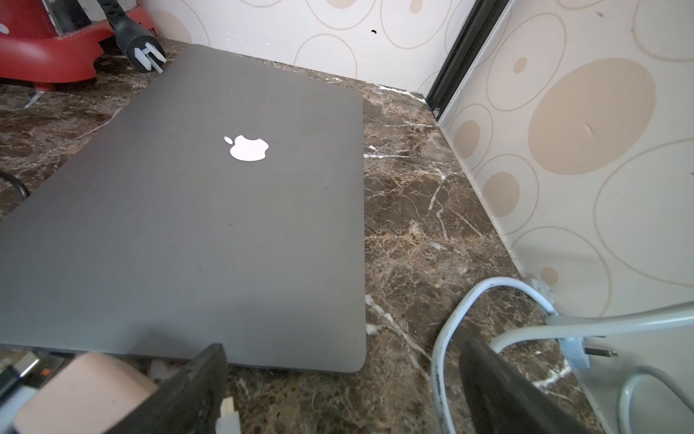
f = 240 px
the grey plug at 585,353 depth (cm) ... 22.5
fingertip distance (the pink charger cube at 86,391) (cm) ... 9.6
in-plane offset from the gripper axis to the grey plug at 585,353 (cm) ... 22.2 to the right; 11.9 down
